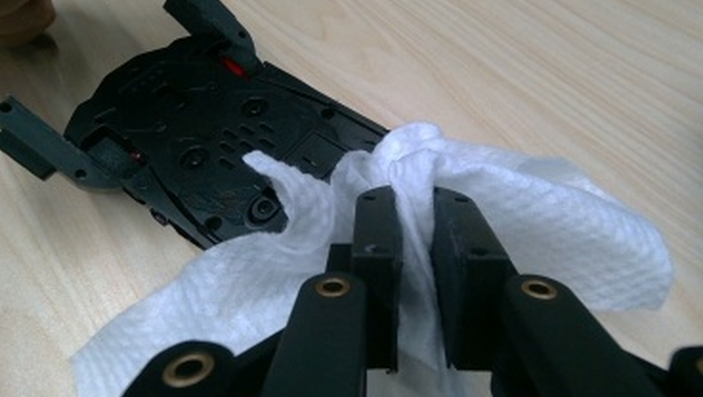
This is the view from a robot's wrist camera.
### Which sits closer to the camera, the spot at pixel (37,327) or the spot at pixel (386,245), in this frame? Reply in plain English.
I'd say the spot at pixel (386,245).

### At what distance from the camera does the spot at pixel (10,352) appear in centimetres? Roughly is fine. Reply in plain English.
Estimated at 14 cm.

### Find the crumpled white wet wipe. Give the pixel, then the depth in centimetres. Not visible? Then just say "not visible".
(541,220), 10 cm

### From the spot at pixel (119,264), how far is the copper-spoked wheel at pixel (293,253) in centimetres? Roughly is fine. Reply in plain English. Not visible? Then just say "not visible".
not visible

